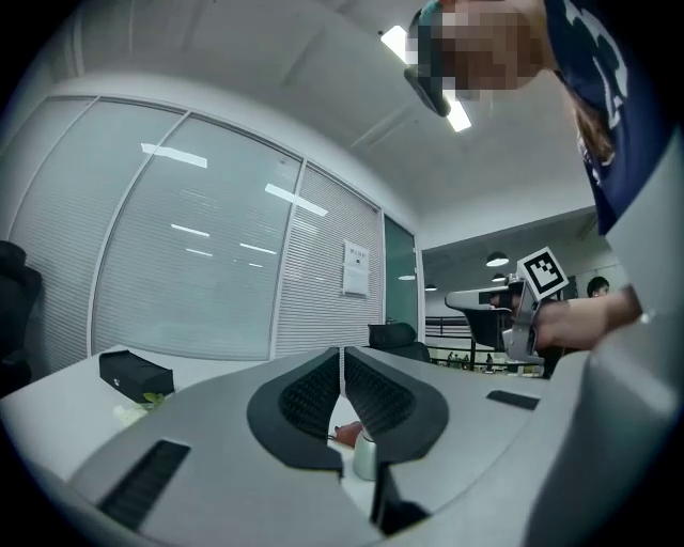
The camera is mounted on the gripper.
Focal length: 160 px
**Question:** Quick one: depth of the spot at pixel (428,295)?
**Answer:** 4308 mm

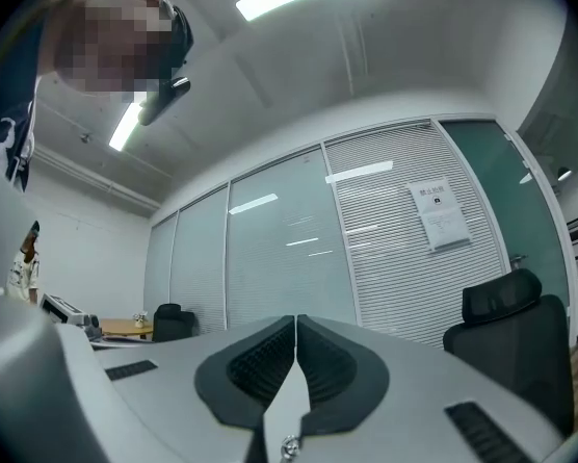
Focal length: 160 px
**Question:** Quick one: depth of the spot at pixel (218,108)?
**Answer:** 1882 mm

